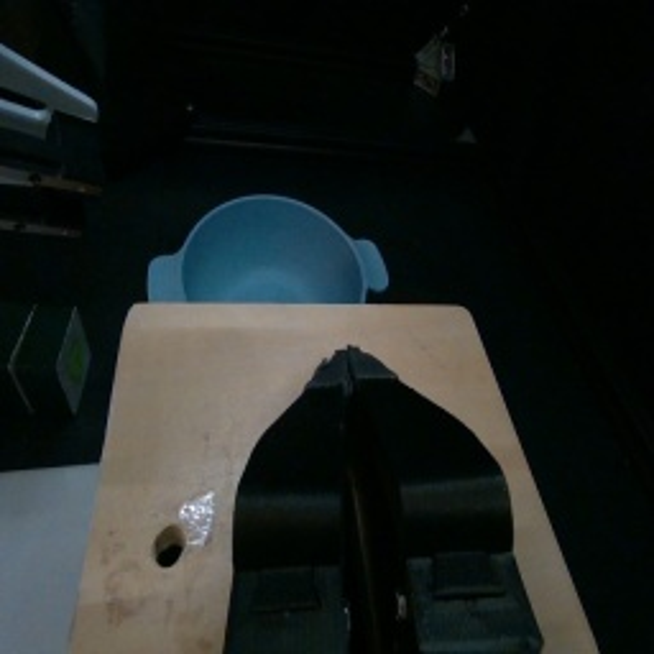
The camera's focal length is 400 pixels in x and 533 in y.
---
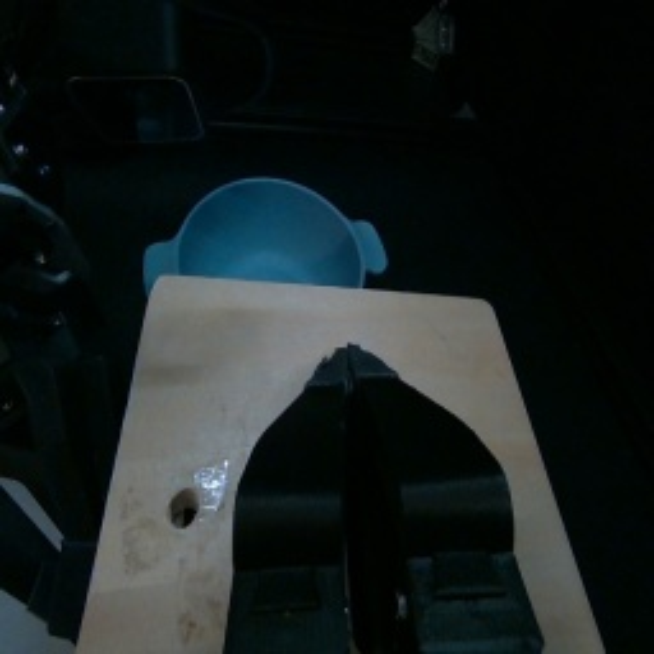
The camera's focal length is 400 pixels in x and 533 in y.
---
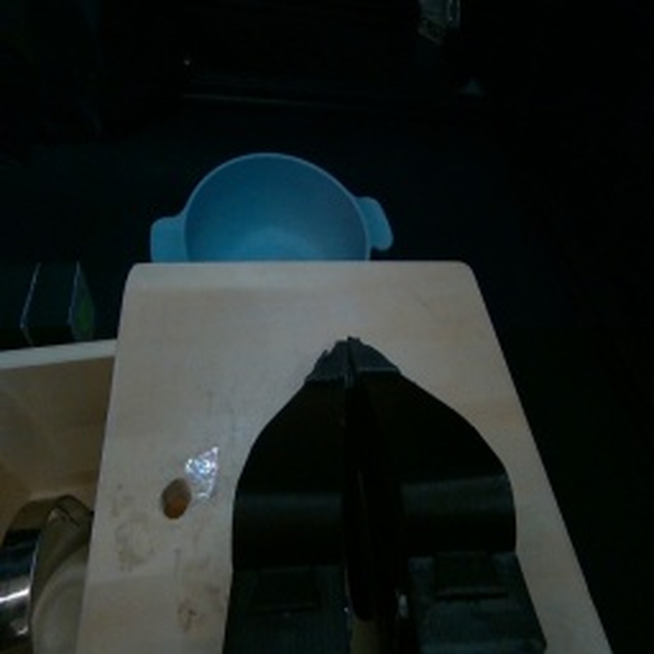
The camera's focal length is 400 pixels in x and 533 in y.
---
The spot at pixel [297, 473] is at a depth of 8 cm.
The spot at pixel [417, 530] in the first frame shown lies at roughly 7 cm from the camera.
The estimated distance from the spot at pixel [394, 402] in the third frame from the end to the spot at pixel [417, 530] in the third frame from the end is 3 cm.
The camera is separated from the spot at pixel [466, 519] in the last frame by 7 cm.
